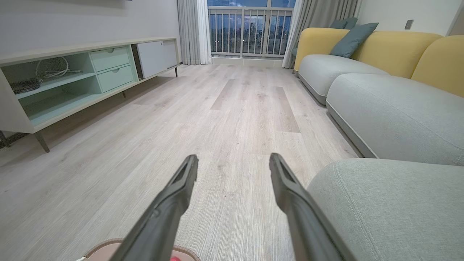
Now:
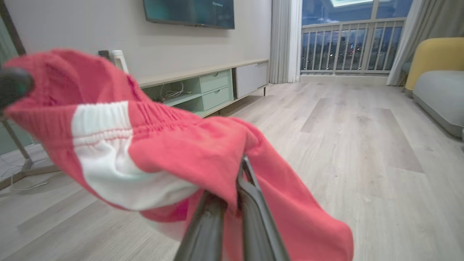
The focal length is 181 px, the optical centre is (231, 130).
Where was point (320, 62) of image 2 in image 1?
[228, 44]
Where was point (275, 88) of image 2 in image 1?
[188, 70]
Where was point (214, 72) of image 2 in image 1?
[108, 47]
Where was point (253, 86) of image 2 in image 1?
[162, 66]
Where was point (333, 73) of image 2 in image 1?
[241, 56]
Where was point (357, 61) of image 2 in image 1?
[259, 45]
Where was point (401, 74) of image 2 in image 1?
[292, 58]
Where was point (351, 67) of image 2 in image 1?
[255, 51]
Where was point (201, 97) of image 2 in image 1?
[94, 76]
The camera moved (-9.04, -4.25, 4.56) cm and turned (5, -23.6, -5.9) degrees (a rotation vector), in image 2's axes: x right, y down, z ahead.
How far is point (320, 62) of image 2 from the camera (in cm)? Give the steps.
Same point in image 1: (228, 44)
Lens distortion: small
With the camera's turn undone = (228, 44) rotated by (-5, 23.6, 5.9) degrees = (314, 60)
Shift in x = 314 - 320 = -6 px, too small to triangulate
Estimated depth ≈ 367.7 cm
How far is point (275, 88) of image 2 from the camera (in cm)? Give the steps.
Same point in image 1: (188, 70)
Lens distortion: small
With the camera's turn undone = (188, 70) rotated by (-5, 23.6, 5.9) degrees = (269, 87)
Shift in x = 269 - 275 = -6 px, too small to triangulate
Estimated depth ≈ 332.2 cm
